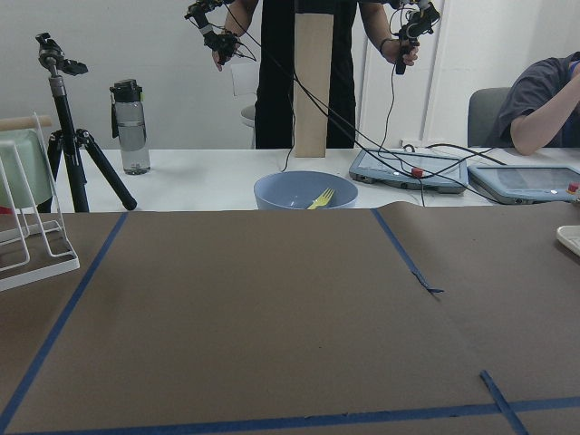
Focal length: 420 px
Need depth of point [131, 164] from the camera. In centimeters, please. Around 108.7 cm
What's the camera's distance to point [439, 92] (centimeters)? Around 256.1 cm
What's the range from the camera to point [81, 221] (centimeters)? Around 62.7 cm
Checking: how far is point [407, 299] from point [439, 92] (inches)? Around 93.8 in
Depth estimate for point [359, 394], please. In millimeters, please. Around 358 mm
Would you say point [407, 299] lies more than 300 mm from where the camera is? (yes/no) Yes
